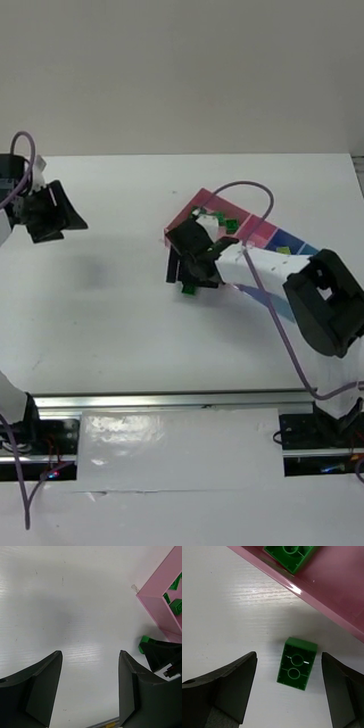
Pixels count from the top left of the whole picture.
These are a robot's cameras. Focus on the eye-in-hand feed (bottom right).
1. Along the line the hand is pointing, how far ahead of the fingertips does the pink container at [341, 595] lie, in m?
Approximately 0.039 m.
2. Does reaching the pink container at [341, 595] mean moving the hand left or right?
Right.
